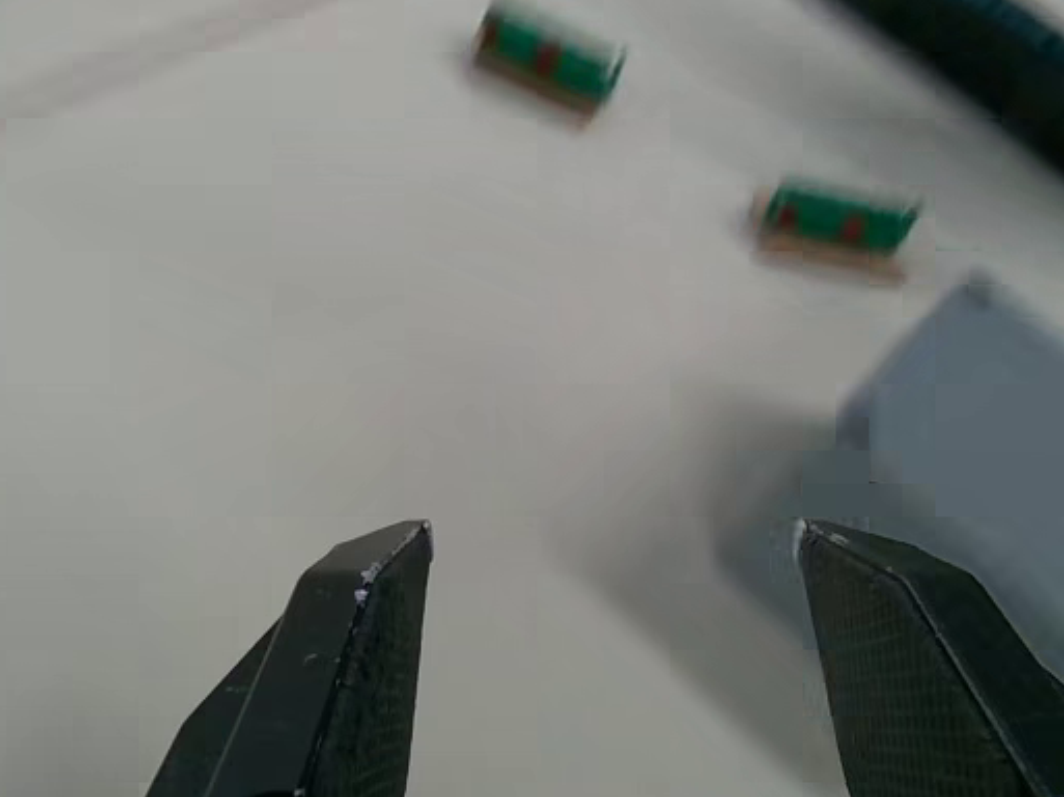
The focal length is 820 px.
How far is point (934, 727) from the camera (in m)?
0.066
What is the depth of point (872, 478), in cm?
16.0
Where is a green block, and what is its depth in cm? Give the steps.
Location: (812, 212)
Opposite edges: (768, 202), (910, 231)
Span in the image = √((910 - 768)² + (231 - 202)²) = 145 px
Actual span ≈ 5.0 cm
Distance from the camera = focal length × actual span / span in the image = 820 × 5.0 / 145 = 28.3 cm
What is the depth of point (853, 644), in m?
0.084
